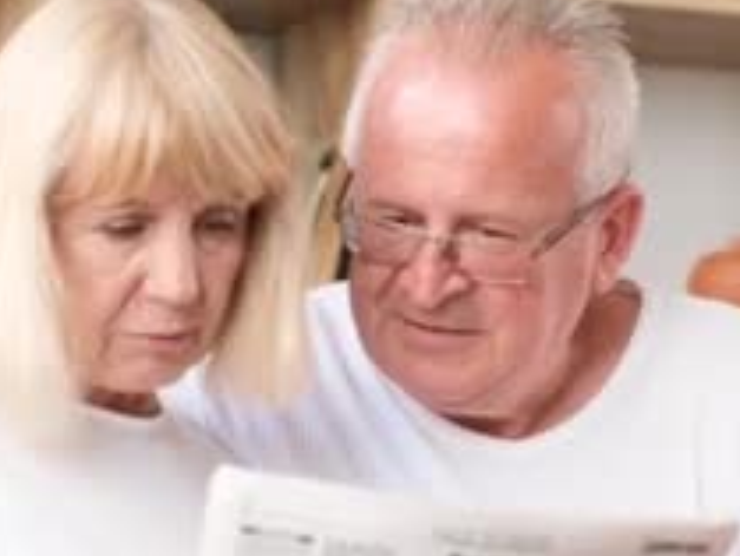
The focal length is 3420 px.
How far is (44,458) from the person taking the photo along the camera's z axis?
177cm

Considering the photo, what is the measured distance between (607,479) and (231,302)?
399 millimetres

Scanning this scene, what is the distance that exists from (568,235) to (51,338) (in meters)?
0.50

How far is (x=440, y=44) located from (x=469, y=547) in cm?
58

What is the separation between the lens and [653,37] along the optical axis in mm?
4227

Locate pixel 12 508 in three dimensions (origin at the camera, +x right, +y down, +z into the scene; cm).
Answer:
(-18, 12, 174)

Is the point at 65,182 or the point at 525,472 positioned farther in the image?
the point at 525,472

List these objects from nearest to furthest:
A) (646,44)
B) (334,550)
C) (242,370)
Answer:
1. (334,550)
2. (242,370)
3. (646,44)

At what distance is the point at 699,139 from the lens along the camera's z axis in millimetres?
4403

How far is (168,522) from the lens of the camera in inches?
71.1

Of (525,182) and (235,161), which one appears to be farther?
(525,182)

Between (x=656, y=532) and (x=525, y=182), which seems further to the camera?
(x=525, y=182)

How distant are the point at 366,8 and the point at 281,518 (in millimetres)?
2442

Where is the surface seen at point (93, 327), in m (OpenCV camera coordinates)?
(-0.14, 0.03, 1.77)

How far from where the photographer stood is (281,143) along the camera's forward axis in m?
1.79

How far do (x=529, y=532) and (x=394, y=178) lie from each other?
1.67 feet

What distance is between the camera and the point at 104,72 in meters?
1.71

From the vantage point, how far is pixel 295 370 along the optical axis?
1.85 meters

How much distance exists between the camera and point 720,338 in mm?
2190

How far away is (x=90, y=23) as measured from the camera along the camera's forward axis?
5.68 feet

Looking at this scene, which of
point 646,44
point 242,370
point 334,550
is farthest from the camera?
point 646,44

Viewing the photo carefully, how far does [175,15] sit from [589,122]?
0.44 m

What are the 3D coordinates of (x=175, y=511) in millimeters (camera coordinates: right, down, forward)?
(-103, 124, 1814)
